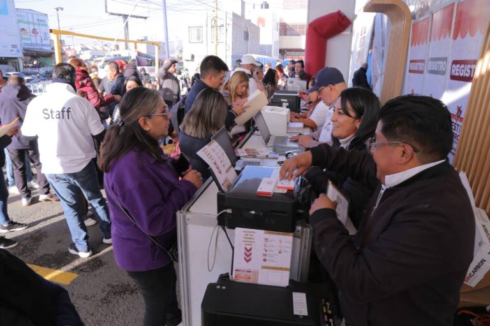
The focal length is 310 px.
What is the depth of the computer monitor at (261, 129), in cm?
306.4
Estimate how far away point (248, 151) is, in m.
1.78
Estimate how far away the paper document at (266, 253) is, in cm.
133.5
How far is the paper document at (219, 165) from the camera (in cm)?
144.2
